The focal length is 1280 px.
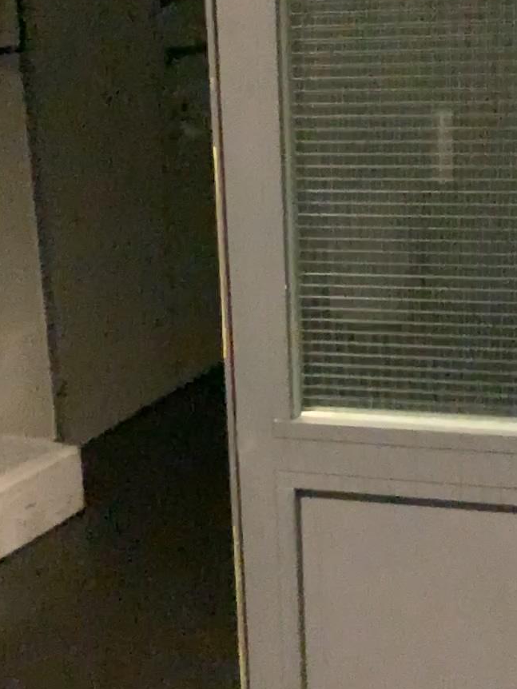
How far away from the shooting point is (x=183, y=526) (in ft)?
11.8

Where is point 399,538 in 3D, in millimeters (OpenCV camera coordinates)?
(153, 211, 1397)

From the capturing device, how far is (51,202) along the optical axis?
3987 mm

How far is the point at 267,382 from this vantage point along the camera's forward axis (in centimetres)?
139

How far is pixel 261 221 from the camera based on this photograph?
134 cm

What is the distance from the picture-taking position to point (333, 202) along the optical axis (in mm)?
1324

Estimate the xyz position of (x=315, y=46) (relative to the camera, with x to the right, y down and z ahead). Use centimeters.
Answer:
(6, -30, 129)

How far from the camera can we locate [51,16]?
3913 mm

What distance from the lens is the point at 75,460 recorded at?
4060mm

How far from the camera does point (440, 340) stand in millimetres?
1338

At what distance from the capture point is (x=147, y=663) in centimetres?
290
